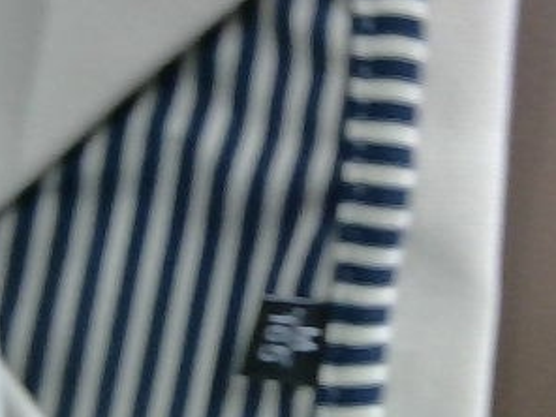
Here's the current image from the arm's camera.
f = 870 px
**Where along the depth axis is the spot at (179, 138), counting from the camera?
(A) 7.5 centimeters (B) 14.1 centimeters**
B

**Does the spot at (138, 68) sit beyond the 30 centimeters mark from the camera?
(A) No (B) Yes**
A

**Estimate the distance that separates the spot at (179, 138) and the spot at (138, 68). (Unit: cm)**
1.3 centimeters

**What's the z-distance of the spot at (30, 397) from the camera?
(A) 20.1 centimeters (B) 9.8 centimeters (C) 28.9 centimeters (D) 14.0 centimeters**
D

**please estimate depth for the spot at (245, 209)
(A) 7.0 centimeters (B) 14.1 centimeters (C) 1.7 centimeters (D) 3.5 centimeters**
B

